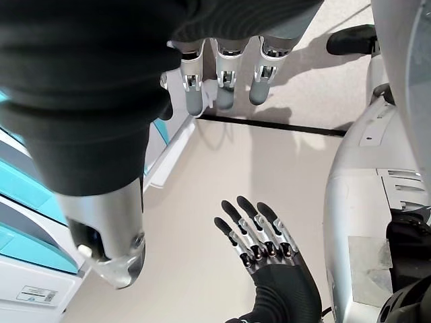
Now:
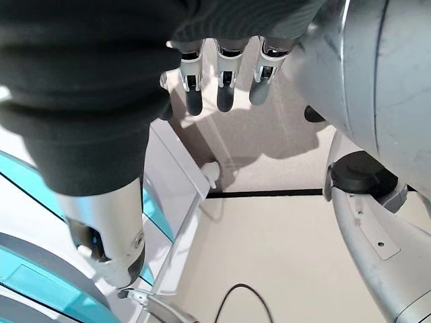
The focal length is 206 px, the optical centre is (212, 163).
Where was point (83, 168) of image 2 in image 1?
on the gripper
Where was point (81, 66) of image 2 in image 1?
on the gripper
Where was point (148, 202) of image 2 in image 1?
hidden
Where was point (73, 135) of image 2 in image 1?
on the gripper
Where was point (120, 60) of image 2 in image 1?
on the gripper
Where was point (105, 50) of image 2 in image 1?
on the gripper
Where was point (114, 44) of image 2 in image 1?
on the gripper
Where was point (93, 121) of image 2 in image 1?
on the gripper
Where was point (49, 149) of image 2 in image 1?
on the gripper
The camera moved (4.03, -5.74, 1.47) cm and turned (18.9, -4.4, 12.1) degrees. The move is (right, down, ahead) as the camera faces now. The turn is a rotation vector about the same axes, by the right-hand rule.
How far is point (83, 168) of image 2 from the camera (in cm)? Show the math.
Match in image 1: it moves with the camera, so can't triangulate
Depth ≈ 5.6 cm
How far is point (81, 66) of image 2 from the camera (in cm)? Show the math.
Match in image 1: it moves with the camera, so can't triangulate
Depth ≈ 4.3 cm
